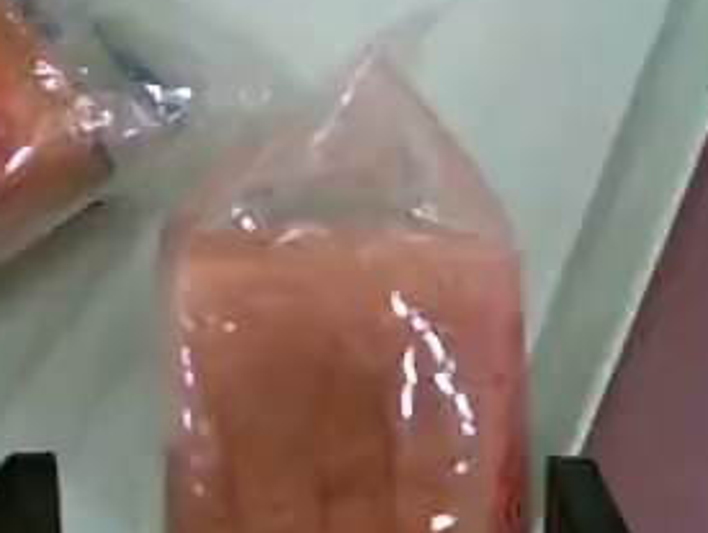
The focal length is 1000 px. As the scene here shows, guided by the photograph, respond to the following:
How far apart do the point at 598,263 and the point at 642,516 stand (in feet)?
0.179

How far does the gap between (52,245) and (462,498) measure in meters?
0.106

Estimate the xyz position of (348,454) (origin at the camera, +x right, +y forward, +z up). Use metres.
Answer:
(-0.001, 0.131, -0.024)

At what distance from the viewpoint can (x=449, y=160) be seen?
0.650ft

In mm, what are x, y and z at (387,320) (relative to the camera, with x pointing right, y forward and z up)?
(4, 133, -7)

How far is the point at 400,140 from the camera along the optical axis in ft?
0.645

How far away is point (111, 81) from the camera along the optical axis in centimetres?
19.6

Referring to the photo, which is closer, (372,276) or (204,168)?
(372,276)

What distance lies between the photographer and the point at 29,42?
0.165m

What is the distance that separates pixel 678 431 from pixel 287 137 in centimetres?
10.0

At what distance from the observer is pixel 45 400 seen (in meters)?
0.207

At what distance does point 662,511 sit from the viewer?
0.212 m

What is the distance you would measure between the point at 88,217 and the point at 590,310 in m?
0.102

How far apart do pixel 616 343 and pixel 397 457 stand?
0.256 ft

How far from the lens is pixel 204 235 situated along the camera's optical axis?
0.138m

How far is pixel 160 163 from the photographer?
198mm

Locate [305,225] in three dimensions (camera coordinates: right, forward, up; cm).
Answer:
(-0.7, 14.0, 0.6)

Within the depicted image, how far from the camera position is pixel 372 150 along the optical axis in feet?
0.644

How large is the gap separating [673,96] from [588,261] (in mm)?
37
